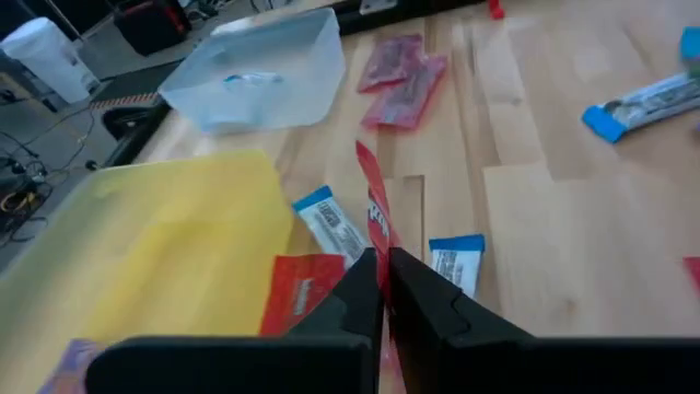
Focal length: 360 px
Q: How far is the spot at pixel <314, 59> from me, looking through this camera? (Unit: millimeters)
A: 337 millimeters
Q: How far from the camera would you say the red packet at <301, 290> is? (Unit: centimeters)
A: 22.6 centimeters
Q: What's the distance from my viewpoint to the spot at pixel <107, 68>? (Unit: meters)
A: 3.678 meters
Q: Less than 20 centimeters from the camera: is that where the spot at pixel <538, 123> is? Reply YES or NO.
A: NO
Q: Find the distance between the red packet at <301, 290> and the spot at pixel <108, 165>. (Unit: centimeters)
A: 32.8 centimeters
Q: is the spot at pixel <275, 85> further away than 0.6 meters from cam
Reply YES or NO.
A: NO
